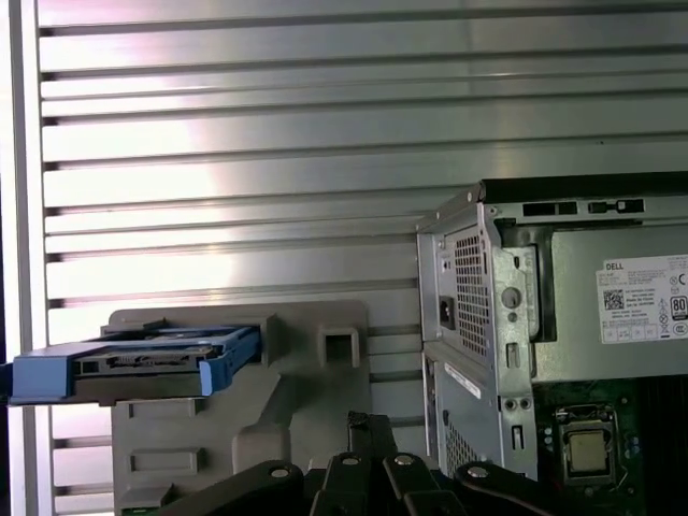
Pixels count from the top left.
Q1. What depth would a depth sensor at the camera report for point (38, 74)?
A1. 14.5 inches

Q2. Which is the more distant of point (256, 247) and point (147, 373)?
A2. point (256, 247)

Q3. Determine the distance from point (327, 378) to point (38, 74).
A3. 14.4 inches

